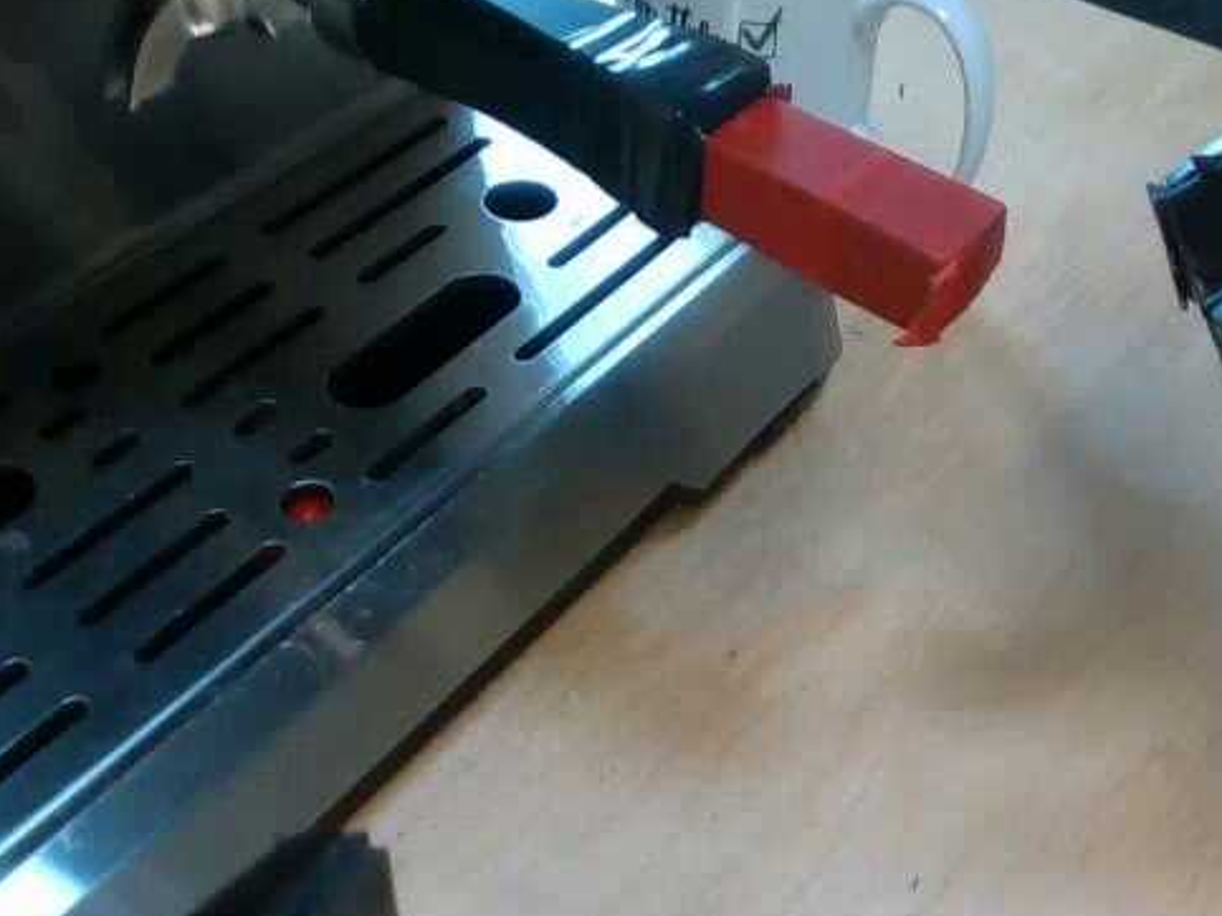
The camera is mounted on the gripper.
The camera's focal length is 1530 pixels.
[request] If a depth image from this camera shows near things brighter, would the white mug appear darker than the red block near column 851, row 206?
[reply] Yes.
[request] Pulling a blind down over this picture from the top, which disappears first: the red block near column 851, row 206 or the white mug?
[reply] The white mug.
[request] The white mug would end up on which side, left or right, if the picture were turned through 180°?
[reply] Left.
[request] Would the red block near column 851, row 206 get closer to the centre if the camera's view shifted left?
[reply] No.
[request] Should the operator aim the camera further right or left to frame the white mug in the middle?
[reply] Right.
[request] Which of the white mug or the red block near column 851, row 206 has the larger y coordinate if y increases downward in the image?
[reply] The red block.
